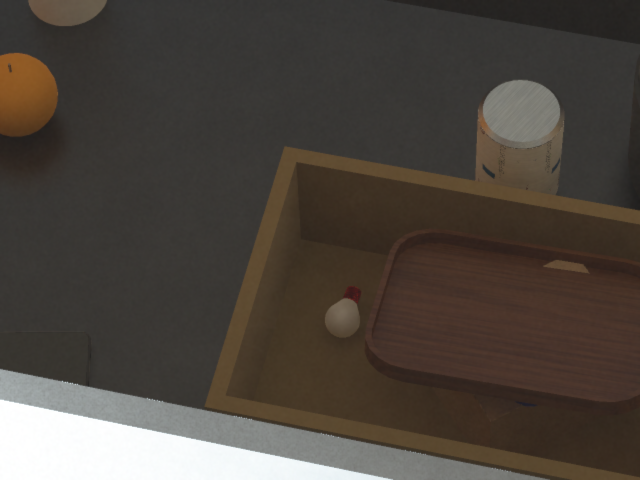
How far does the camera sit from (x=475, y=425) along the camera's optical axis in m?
2.05

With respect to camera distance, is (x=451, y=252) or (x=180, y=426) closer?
(x=180, y=426)

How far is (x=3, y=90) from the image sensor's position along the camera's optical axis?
2.23 meters

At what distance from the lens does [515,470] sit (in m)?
1.95

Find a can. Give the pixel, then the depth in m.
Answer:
[520, 136], 2.135 m

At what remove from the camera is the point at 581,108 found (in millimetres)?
2286

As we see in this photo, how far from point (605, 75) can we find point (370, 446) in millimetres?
934

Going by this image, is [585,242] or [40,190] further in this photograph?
[40,190]

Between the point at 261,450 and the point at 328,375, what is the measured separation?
0.69m

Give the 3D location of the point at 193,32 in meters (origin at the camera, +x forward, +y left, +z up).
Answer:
(2.348, 0.118, 0.194)

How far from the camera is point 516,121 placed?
7.032 feet

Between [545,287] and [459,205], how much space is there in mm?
106

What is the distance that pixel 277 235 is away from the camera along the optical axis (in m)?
2.09

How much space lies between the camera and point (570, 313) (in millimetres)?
2041

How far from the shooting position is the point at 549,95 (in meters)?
2.16

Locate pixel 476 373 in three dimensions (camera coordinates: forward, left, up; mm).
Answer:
(1983, -123, -105)

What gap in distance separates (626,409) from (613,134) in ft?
1.28
